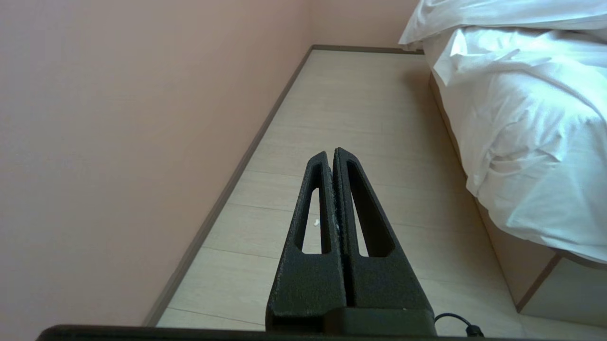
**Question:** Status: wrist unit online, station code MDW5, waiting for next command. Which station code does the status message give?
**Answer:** MDW5

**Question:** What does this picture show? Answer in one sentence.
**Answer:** A closed black gripper points along a narrow strip of pale floor between a pinkish wall on the left and a bed with rumpled white bedding on the right.

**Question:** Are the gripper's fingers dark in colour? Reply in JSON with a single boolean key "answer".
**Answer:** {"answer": true}

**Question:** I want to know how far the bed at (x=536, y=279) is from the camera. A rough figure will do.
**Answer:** Around 0.69 meters

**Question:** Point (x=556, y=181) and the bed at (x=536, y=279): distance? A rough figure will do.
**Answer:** Around 0.32 meters

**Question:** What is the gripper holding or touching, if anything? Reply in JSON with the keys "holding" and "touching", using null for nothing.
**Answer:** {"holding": null, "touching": null}

